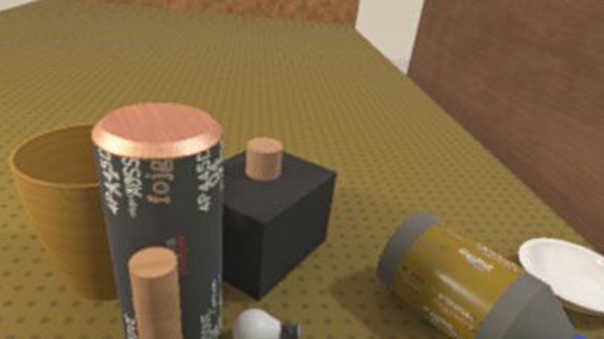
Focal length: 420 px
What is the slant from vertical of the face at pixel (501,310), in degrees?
42 degrees

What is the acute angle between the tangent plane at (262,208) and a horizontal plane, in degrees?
0 degrees

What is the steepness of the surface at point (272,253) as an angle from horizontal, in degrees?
90 degrees

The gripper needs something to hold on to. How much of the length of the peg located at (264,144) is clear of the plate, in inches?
0.8 inches

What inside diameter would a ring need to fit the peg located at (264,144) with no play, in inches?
0.9 inches

